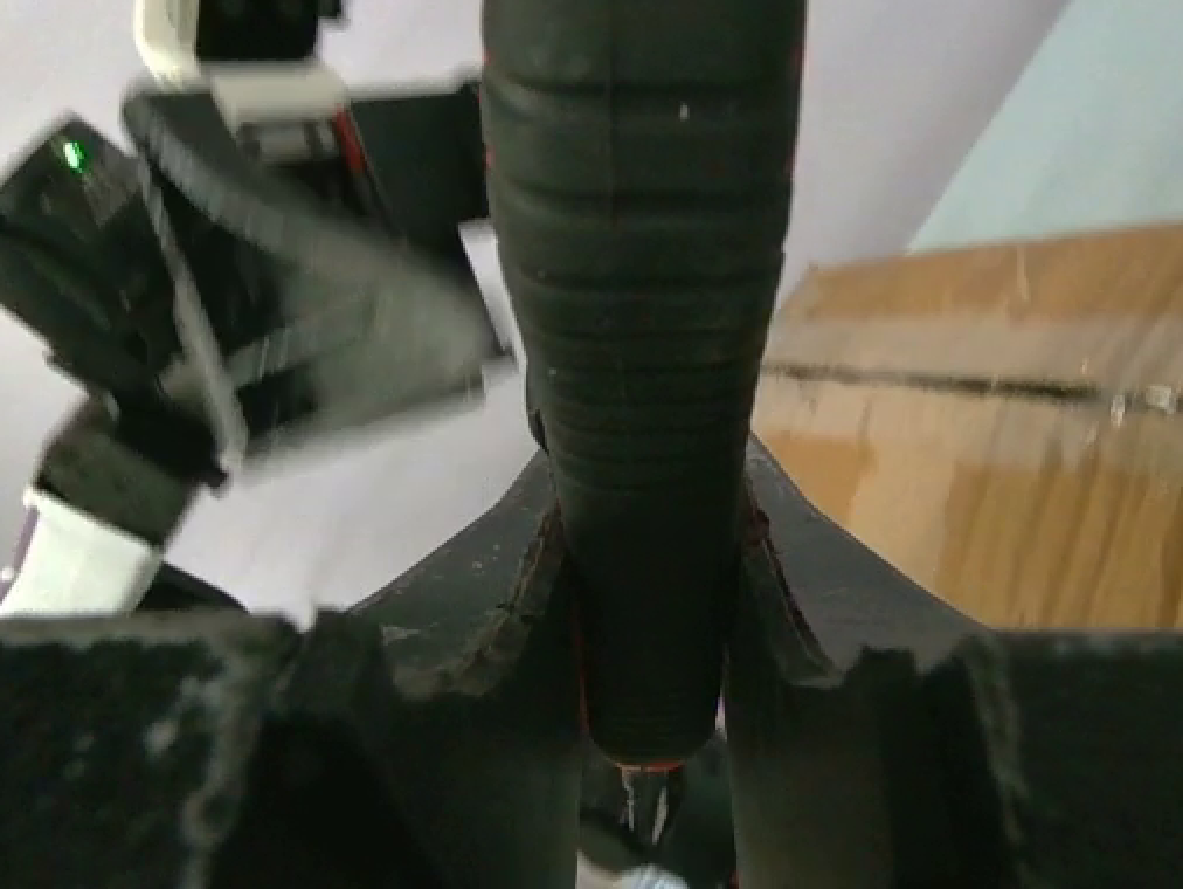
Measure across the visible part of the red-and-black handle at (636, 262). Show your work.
True span ≈ 2.0 cm
Edges: (502, 258), (778, 268)
Span in the image = √((778 - 502)² + (268 - 258)²) = 276 px
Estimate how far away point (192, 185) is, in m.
0.241
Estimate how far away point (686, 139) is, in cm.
6.5
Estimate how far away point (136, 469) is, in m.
0.360
